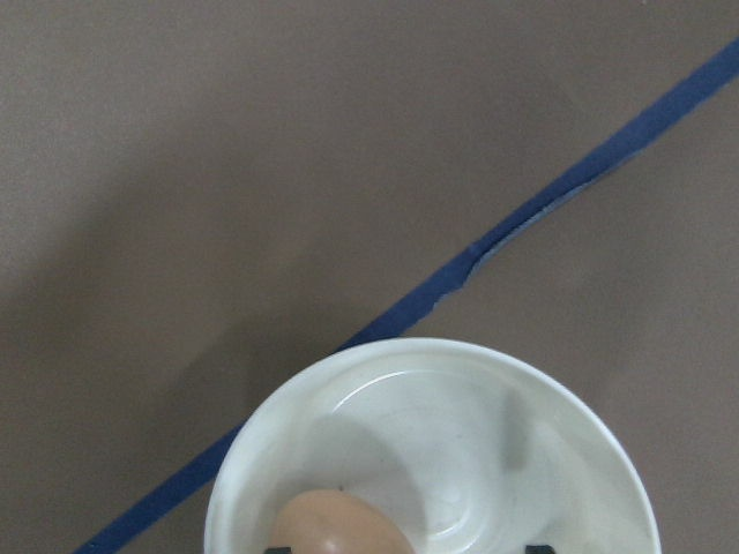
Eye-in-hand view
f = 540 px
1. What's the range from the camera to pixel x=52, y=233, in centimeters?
19.4 centimeters.
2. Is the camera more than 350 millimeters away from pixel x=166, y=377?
Nope.
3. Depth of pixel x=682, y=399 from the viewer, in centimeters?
17.4 centimeters.
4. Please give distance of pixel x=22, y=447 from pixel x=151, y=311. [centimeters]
7.3 centimeters.
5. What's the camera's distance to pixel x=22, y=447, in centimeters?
19.9 centimeters.
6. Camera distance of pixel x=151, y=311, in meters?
0.192 meters.
